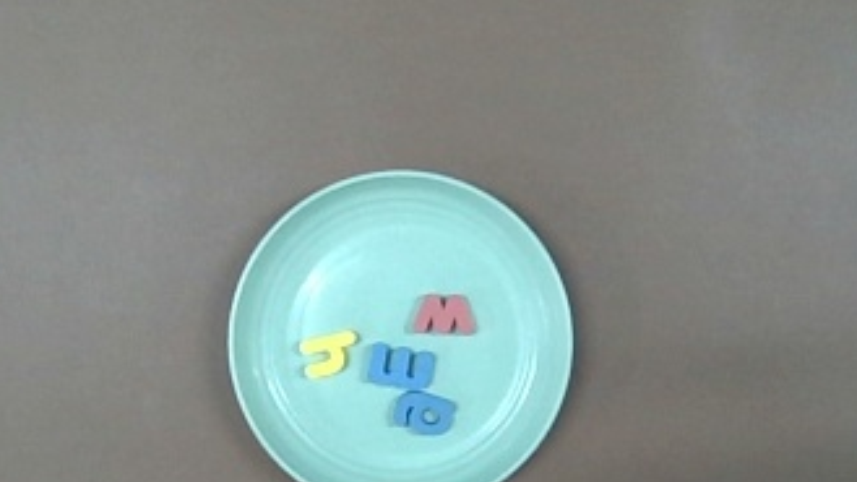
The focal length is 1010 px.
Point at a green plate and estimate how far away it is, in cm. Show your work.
Pixel: (402, 261)
Opposite edges: (230, 342), (571, 342)
Apparent size = 571 − 230 = 341 px
True size ≈ 19.9 cm
Distance from the camera = focal length × true size ÷ apparent size = 1010 × 19.9 ÷ 341 = 58.9 cm
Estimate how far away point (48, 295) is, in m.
0.610
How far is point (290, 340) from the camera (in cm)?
60.5
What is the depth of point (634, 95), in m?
0.601
